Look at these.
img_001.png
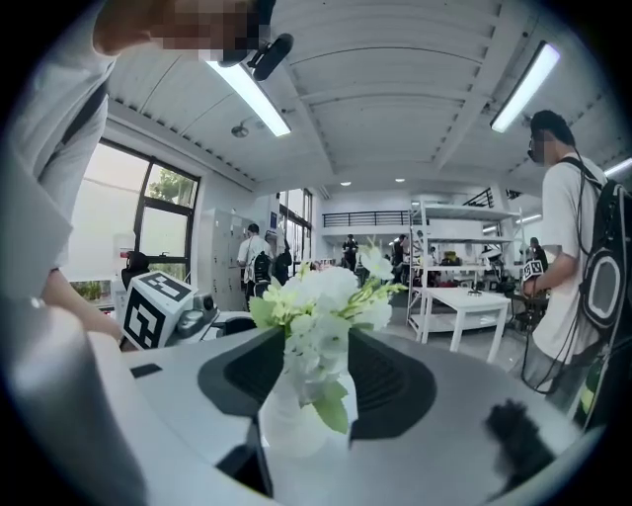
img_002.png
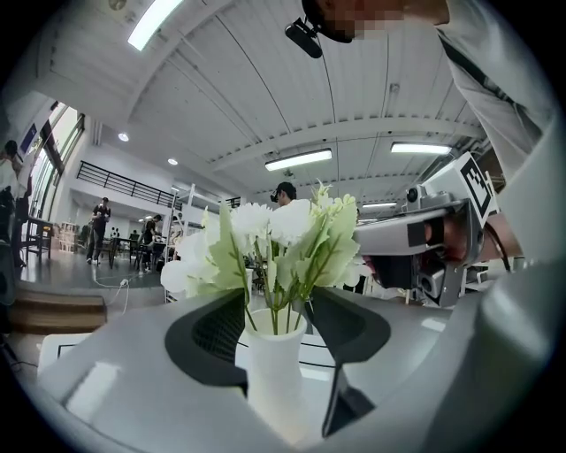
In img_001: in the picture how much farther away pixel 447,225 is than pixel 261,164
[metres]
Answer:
1.27
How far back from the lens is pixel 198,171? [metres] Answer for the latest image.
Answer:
2.49
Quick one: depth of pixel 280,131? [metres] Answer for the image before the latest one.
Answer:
1.40
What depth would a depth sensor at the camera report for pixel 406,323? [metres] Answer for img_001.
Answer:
2.24
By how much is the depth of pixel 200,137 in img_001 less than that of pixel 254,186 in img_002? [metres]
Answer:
2.31
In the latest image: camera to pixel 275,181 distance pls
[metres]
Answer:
3.64
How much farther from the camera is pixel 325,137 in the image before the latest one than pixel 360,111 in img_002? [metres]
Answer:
0.46
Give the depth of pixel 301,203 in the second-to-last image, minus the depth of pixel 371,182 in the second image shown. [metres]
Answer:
1.34
